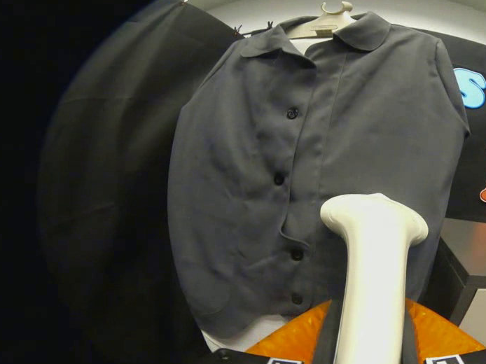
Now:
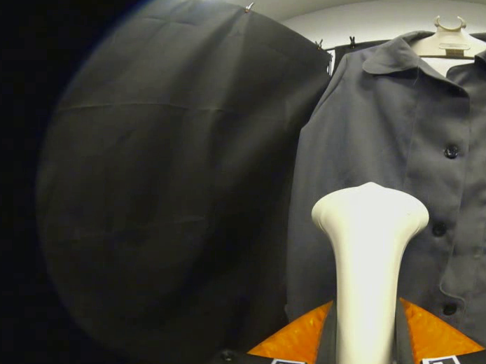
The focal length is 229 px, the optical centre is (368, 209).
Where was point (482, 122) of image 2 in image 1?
[325, 87]
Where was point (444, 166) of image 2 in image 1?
[284, 125]
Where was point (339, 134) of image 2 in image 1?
[210, 108]
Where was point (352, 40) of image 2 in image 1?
[266, 24]
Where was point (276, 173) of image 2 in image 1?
hidden
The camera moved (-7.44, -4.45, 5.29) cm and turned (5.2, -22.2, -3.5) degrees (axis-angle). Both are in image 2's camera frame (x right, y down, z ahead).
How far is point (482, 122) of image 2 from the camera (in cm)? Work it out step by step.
Match in image 1: (325, 87)
Lens distortion: too large to triangulate
Depth by eye ≈ 22.4 cm
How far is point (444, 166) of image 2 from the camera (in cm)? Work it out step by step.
Match in image 1: (284, 125)
Lens distortion: too large to triangulate
Depth by eye ≈ 23.5 cm
